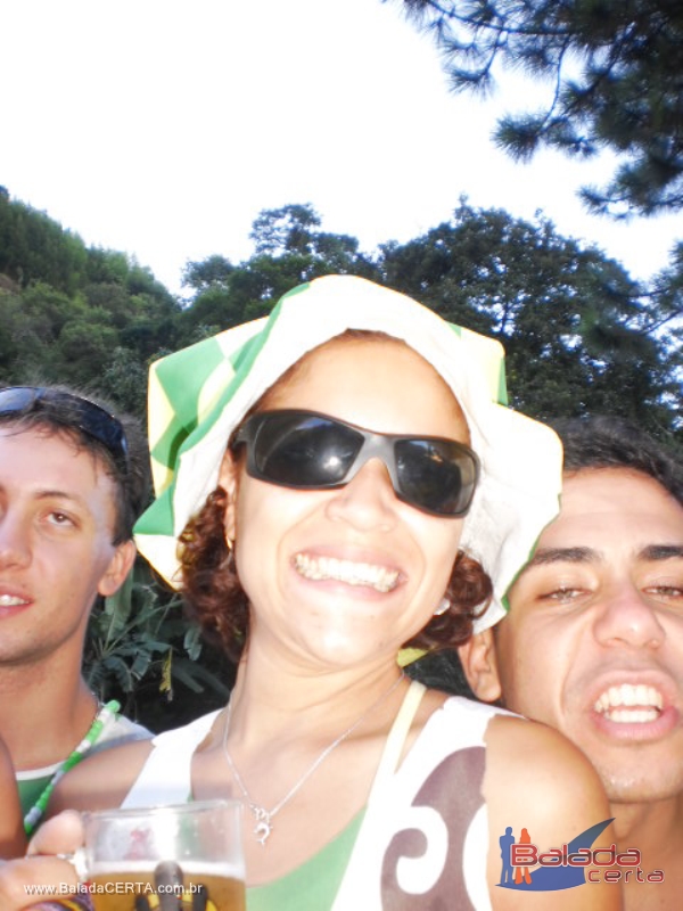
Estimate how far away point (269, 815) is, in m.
0.613
